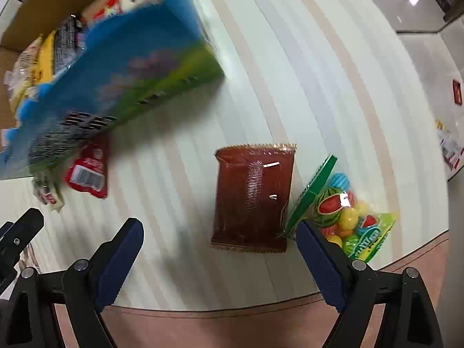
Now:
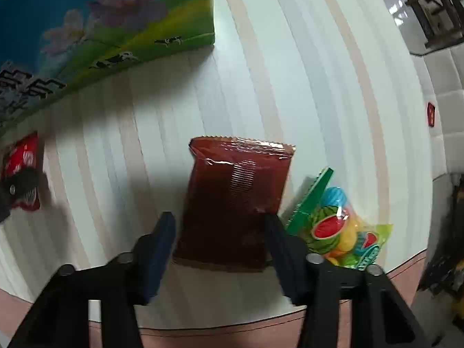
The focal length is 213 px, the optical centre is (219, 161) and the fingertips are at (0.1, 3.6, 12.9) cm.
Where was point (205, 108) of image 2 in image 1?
[224, 124]
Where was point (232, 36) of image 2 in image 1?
[238, 65]
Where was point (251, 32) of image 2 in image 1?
[252, 60]
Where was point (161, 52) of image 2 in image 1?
[185, 87]
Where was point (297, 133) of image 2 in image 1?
[297, 133]
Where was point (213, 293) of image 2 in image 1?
[244, 274]
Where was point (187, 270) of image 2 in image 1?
[223, 253]
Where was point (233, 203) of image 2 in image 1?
[250, 195]
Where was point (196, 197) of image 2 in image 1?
[222, 194]
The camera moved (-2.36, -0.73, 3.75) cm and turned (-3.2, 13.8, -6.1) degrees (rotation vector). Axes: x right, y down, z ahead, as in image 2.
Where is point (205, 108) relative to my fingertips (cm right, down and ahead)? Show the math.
Same point in image 1: (224, 124)
Lens distortion: small
Without the rotation = (224, 124) rotated by (3.2, -13.8, 6.1) degrees = (177, 109)
Disparity in x = 177 - 205 = -28 px
Pixels from centre = 177 - 219 = -42 px
Depth = (focal length · move right - pixels from centre · move ahead) / disparity = (213 · (-2.36) - (-42) · 3.75) / (-28) = (-502.68 - (-157.5)) / (-28) = -345.18 / (-28) = 12.3 cm
Right of the camera = (x - centre x) · depth / focal length = (205 - 219) · 12.3 / 213 = -0.8 cm
Down from the camera = (y - centre y) · depth / focal length = (108 - 161) · 12.3 / 213 = -3.1 cm
Offset = (right, down, depth) - fingertips = (-0.8, -3.1, 12.3) - (0.1, 3.6, 12.9) = (-0.9, -6.7, -0.6) cm
If I closed now, would that point be between the fingertips? no
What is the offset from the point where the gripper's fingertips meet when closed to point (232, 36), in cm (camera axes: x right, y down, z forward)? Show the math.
Same point in image 1: (238, 65)
Lens distortion: significant, but it mostly cancels in the depth
Without the rotation = (238, 65) rotated by (3.2, -13.8, 6.1) degrees = (197, 50)
Disparity in x = 197 - 232 = -35 px
Pixels from centre = 197 - 219 = -22 px
Depth = (focal length · move right - pixels from centre · move ahead) / disparity = (213 · (-2.36) - (-22) · 3.75) / (-35) = (-502.68 - (-82.5)) / (-35) = -420.18 / (-35) = 12.0 cm
Right of the camera ≈ 0.9 cm
Down from the camera ≈ -8.1 cm
Offset = (right, down, depth) - fingertips = (0.9, -8.1, 12.0) - (0.1, 3.6, 12.9) = (0.8, -11.7, -0.9) cm
If I closed now, would that point be between the fingertips? no
